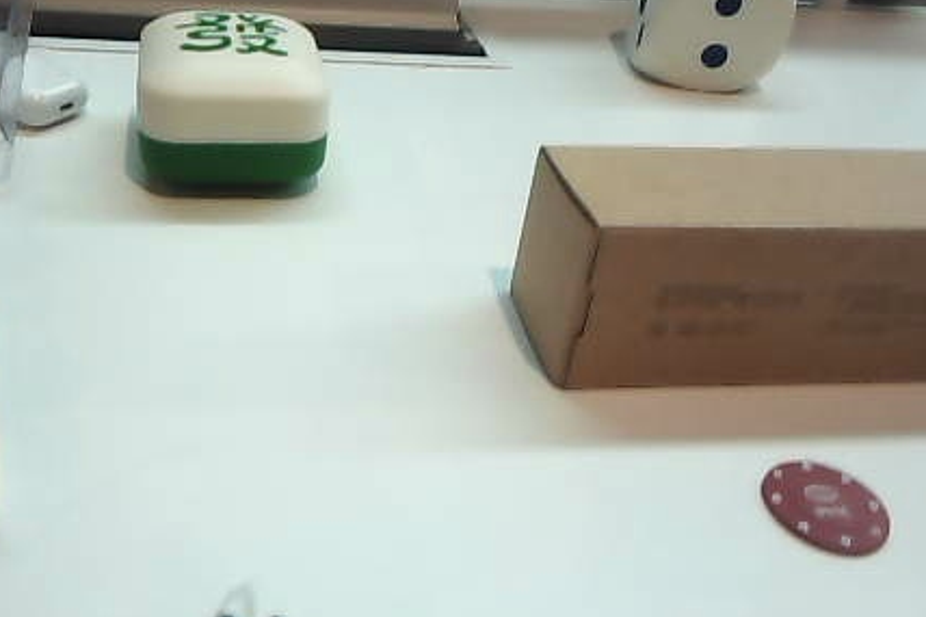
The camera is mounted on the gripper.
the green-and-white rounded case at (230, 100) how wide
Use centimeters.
8.2 cm

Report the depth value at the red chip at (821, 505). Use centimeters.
31.3 cm

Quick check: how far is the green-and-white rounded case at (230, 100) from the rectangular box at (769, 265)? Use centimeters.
22.3 cm

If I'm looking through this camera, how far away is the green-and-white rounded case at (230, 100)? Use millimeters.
421 mm

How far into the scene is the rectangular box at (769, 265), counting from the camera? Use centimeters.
33.7 cm

